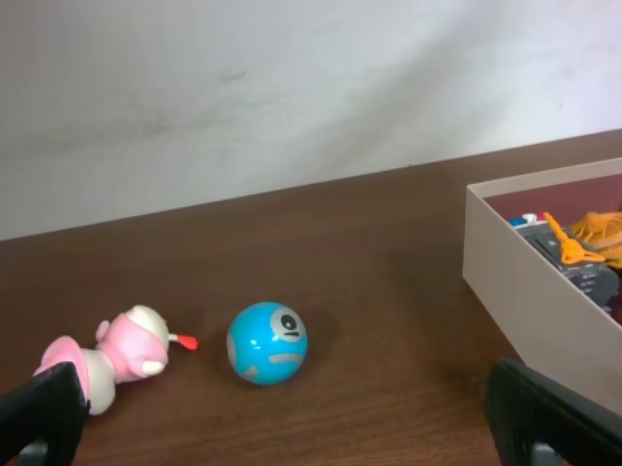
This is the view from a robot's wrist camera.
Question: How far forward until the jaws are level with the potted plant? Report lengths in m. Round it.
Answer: potted plant not visible

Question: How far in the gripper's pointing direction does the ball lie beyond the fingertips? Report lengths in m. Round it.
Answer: 0.15

